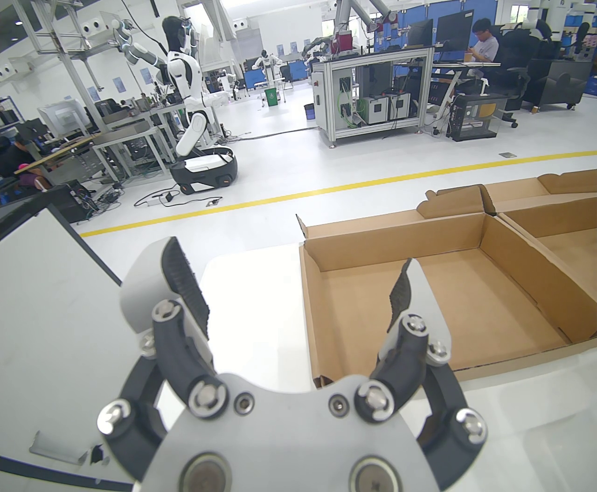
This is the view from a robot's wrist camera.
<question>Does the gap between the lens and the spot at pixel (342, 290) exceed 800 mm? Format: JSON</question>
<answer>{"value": false}</answer>
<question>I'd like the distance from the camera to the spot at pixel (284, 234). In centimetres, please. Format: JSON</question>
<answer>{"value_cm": 167.7}</answer>
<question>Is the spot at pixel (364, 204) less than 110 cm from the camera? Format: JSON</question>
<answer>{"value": false}</answer>
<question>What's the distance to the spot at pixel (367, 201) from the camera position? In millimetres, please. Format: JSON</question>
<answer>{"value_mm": 1815}</answer>
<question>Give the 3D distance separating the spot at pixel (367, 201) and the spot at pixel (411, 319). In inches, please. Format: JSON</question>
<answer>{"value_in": 73.8}</answer>
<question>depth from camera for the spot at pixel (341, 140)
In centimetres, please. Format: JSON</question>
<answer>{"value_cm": 295.6}</answer>
